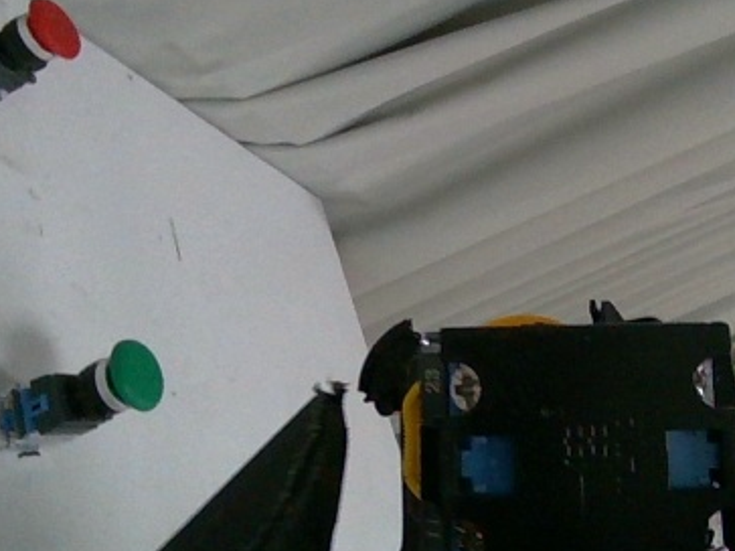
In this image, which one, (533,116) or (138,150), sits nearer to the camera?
(138,150)

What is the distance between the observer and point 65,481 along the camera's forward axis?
1.517ft

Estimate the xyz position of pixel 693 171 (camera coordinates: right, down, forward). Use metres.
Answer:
(0.456, -0.145, 1.078)

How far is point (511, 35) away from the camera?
0.73 metres

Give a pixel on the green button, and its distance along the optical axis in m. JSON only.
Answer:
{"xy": [104, 385], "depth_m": 0.422}

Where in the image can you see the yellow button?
[412,442]

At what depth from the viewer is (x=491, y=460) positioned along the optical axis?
102 millimetres

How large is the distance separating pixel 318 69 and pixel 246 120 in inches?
3.73

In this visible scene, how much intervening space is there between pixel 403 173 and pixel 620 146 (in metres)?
0.28

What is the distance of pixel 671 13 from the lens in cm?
75.6

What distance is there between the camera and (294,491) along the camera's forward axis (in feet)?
0.27

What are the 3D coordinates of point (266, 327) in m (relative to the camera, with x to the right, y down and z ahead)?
(-0.090, 0.046, 0.761)

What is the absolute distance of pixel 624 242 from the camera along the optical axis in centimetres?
132.1

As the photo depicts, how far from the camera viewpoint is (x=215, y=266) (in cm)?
71.5

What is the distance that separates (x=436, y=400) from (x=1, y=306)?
0.42 metres

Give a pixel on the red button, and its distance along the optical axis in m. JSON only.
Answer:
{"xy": [21, 43], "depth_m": 0.477}

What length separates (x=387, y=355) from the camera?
158 millimetres

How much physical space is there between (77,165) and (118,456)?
0.21 m

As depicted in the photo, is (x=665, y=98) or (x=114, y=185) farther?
(x=665, y=98)

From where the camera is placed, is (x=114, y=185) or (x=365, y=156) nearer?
(x=114, y=185)
